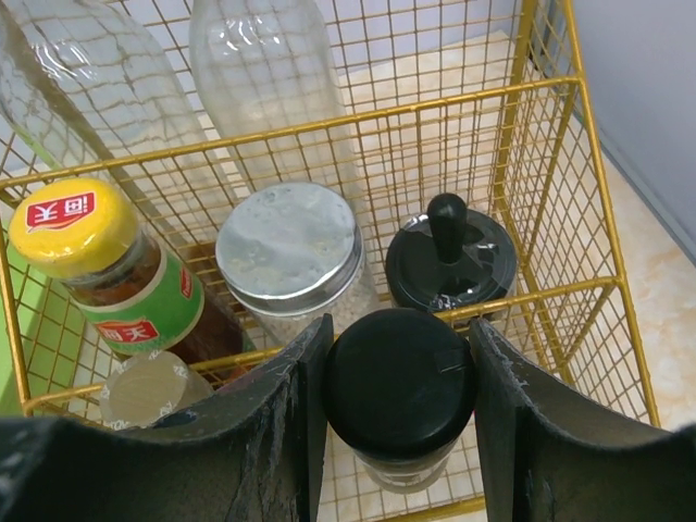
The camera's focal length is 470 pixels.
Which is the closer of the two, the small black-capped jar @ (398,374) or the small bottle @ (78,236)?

The small black-capped jar.

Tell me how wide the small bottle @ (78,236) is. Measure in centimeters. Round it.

4 cm.

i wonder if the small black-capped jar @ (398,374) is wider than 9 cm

No.

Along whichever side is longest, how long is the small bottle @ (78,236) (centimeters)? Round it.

9 cm.

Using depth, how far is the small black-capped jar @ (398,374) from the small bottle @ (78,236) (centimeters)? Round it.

11 cm.

